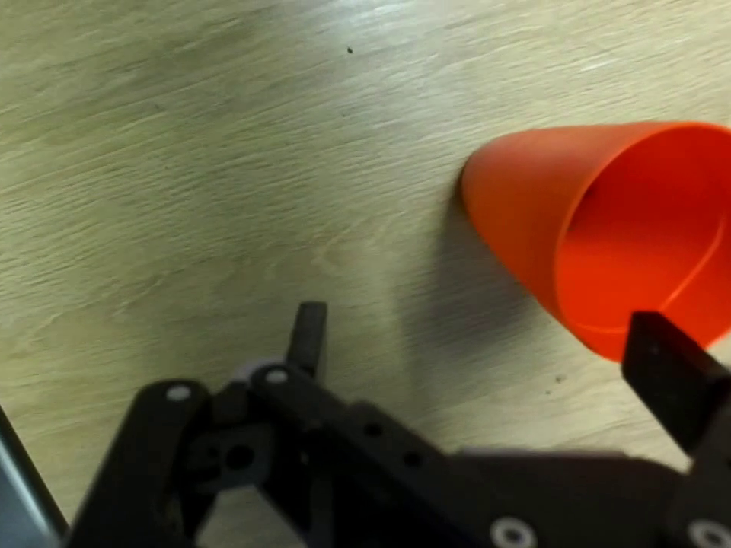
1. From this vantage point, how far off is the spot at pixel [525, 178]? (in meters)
0.216 m
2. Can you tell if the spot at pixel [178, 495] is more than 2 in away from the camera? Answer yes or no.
yes
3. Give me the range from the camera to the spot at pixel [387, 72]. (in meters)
0.278 m
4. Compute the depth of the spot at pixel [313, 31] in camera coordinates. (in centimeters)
26.7 cm
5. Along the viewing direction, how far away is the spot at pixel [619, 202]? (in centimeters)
26.2 cm
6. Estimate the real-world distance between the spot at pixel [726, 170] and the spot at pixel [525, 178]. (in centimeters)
6.8 cm
